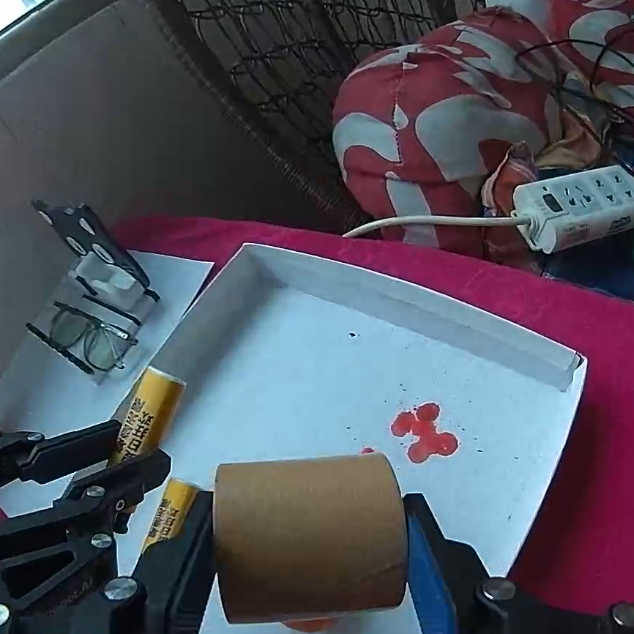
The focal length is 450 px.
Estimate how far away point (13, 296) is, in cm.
40.2
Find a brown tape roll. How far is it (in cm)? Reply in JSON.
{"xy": [312, 538], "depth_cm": 10.2}
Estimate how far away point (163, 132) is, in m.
0.48
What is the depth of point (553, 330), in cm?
26.4
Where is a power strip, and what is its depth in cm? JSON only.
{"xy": [568, 211], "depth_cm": 27.1}
